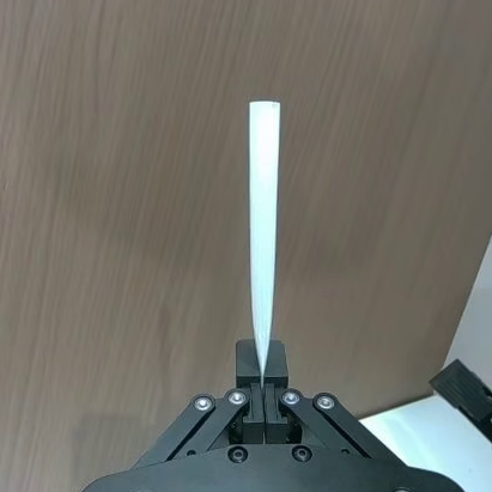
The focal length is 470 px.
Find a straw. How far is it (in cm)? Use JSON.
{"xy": [263, 225], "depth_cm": 16.2}
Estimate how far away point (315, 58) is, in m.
0.38
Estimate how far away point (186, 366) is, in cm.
40.5
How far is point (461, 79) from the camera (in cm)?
51.3
